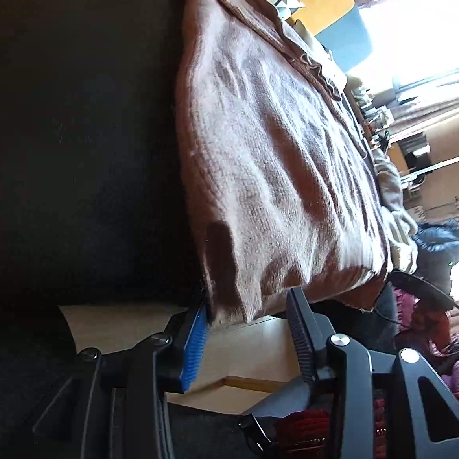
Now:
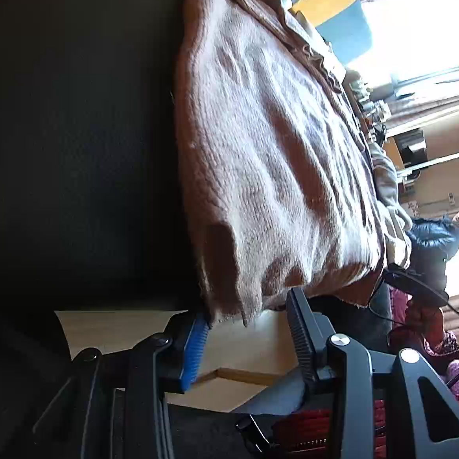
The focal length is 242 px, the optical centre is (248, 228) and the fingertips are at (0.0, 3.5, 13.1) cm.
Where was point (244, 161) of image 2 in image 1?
[240, 168]
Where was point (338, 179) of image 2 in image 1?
[337, 184]
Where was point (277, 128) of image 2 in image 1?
[274, 136]
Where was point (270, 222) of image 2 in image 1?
[267, 224]
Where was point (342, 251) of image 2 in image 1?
[342, 254]
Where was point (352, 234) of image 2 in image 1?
[352, 238]
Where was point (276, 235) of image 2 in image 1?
[273, 236]
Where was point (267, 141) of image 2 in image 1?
[264, 149]
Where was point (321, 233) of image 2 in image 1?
[320, 236]
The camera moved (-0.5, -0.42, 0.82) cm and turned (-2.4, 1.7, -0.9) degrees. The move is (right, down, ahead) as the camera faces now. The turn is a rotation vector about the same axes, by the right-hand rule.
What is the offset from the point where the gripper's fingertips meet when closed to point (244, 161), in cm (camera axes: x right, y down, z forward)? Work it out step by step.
Same point in image 1: (240, 168)
Lens distortion: small
Corrected for the turn = (240, 168) rotated by (2.4, -1.7, 0.9) degrees = (234, 157)
Parallax in x = 234 - 244 = -10 px
Pixels from centre = 234 - 248 = -14 px
Depth = (focal length * move right - pixels from centre * move ahead) / parallax = (242 * (-0.5) - (-14) * 0.82) / (-10) = (-121 - (-11.48)) / (-10) = -109.52 / (-10) = 11.0 cm
Right of the camera = (x - centre x) * depth / focal length = (244 - 248) * 11.0 / 242 = -0.2 cm
Down from the camera = (y - centre y) * depth / focal length = (161 - 228) * 11.0 / 242 = -3.0 cm
Offset = (right, down, depth) - fingertips = (-0.2, -3.0, 11.0) - (0.0, 3.5, 13.1) = (-0.2, -6.5, -2.1) cm
Is that point where the fingertips would close? no
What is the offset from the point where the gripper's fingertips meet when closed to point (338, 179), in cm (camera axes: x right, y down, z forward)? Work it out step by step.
Same point in image 1: (337, 184)
Lens distortion: small
Corrected for the turn = (337, 184) rotated by (2.4, -1.7, 0.9) degrees = (330, 175)
Parallax in x = 330 - 338 = -8 px, too small to triangulate
Depth by eye ≈ 24.7 cm
Right of the camera ≈ 9.7 cm
Down from the camera ≈ -5.3 cm
Offset = (right, down, depth) - fingertips = (9.7, -5.3, 24.7) - (0.0, 3.5, 13.1) = (9.7, -8.8, 11.6) cm
Is that point where the fingertips would close? no
